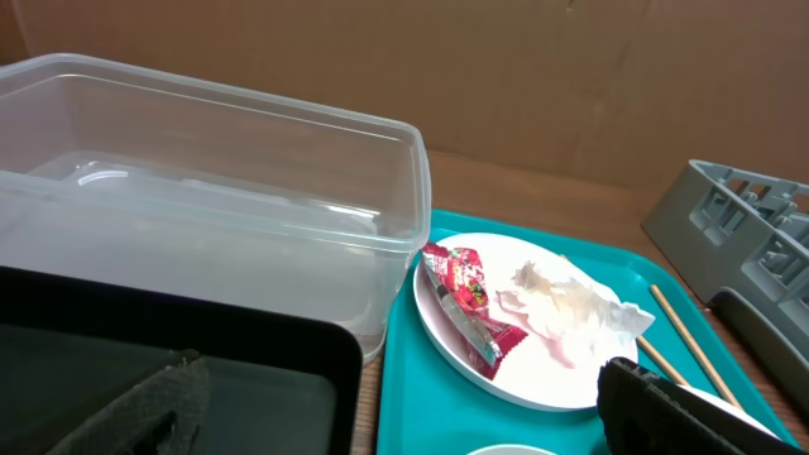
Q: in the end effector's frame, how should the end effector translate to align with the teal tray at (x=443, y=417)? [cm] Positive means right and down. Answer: 2.4, 15.2
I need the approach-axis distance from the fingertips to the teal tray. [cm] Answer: 11.2
